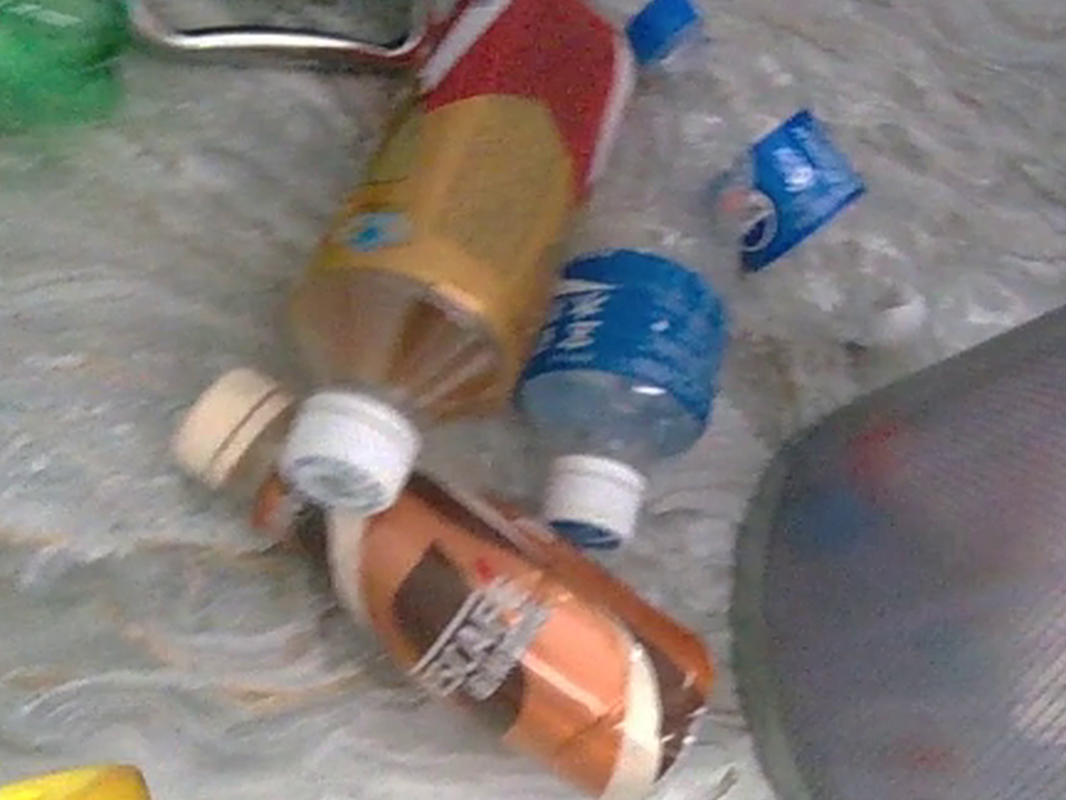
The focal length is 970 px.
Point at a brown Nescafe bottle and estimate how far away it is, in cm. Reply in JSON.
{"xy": [514, 628], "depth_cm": 25.7}
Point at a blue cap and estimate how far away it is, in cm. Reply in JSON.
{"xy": [669, 18], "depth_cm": 38.2}
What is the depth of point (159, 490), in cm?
26.9
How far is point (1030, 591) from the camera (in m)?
0.263
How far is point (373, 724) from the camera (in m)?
0.286
